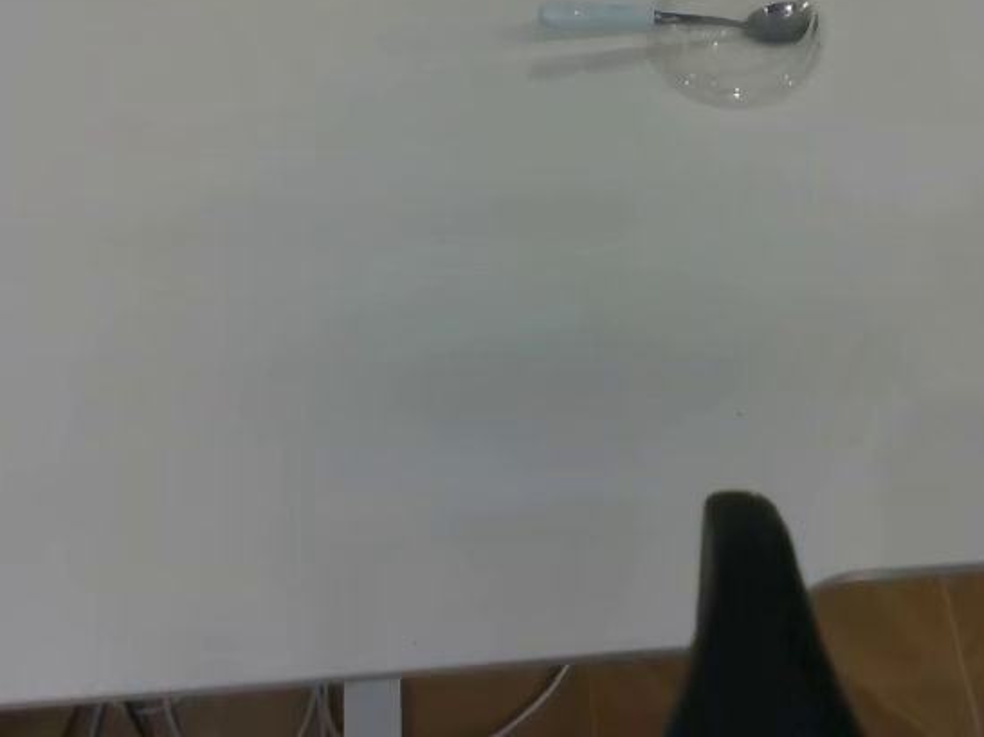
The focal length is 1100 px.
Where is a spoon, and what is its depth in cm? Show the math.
Pixel: (784, 20)
Edge pixels: (541, 22), (810, 22)
Size in pixels = 810 - 541 = 269 px
True size ~ 13.8 cm
Distance = focal length * true size / size in pixels = 1100 * 13.8 / 269 = 56.4 cm
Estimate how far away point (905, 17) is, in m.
0.574
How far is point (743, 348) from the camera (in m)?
0.500
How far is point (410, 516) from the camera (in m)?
0.472
